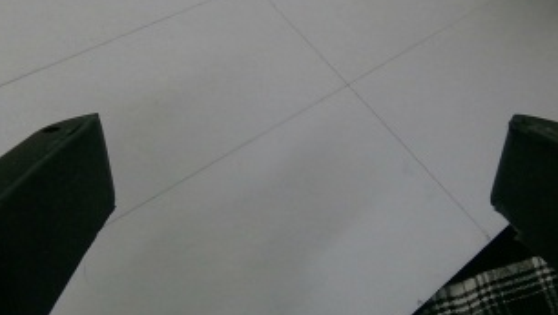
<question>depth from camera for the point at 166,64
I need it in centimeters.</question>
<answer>21.4 cm</answer>
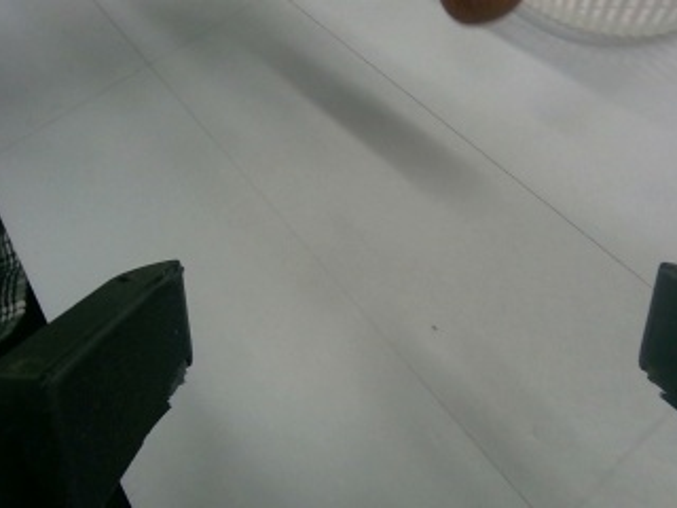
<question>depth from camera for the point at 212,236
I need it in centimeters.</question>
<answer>21.8 cm</answer>
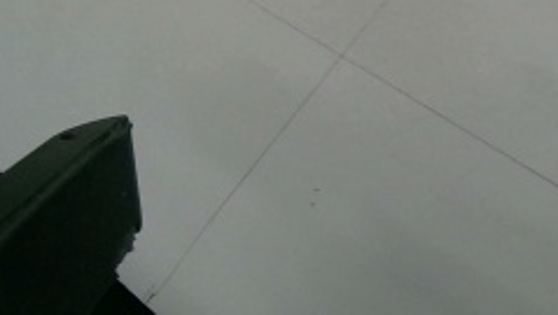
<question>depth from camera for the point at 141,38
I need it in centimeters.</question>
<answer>21.0 cm</answer>
